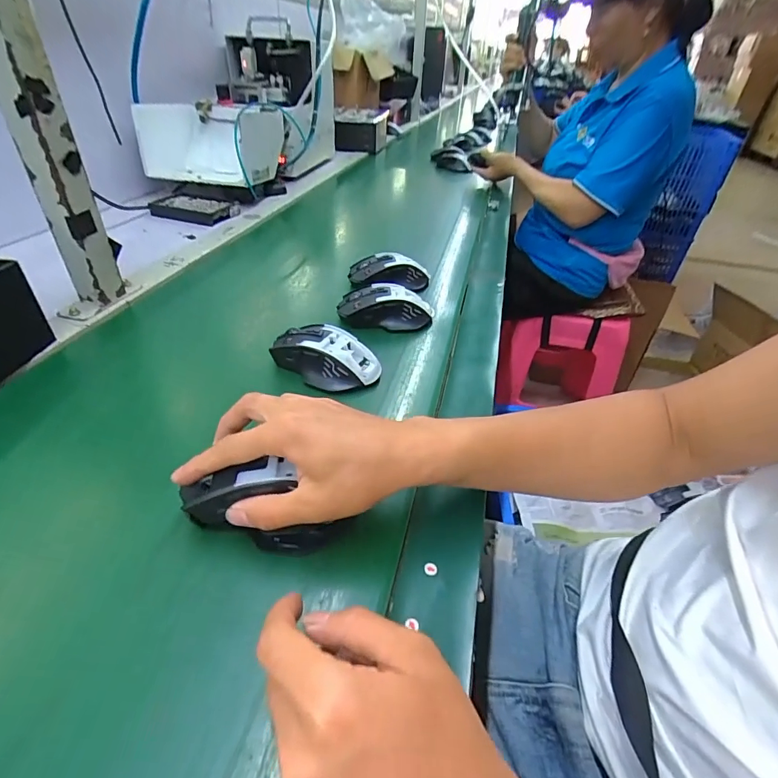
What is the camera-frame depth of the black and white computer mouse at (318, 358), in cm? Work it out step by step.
Edges: (287, 330), (372, 385)
True size across the view ≈ 10.4 cm
Size in the image = √((372 − 287)² + (385 − 330)²) = 101 px
Focal length ≈ 440 px
Distance = focal length × true size ÷ size in the image = 440 × 10.4 ÷ 101 = 45.3 cm
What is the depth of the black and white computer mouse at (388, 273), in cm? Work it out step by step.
Edges: (349, 270), (429, 274)
True size across the view ≈ 11.2 cm
Size in the image = √((429 − 349)² + (274 − 270)²) = 80 px
Distance = focal length × true size ÷ size in the image = 440 × 11.2 ÷ 80 = 61.6 cm
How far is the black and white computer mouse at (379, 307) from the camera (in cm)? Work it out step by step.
Edges: (337, 304), (433, 316)
True size across the view ≈ 11.8 cm
Size in the image = √((433 − 337)² + (316 − 304)²) = 97 px
Distance = focal length × true size ÷ size in the image = 440 × 11.8 ÷ 97 = 53.5 cm
